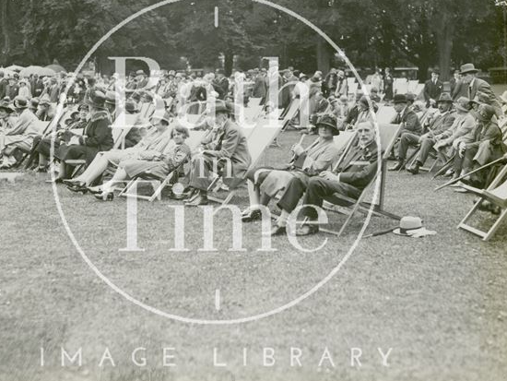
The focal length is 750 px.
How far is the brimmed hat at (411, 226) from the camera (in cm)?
740.6
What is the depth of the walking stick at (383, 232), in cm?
738.7
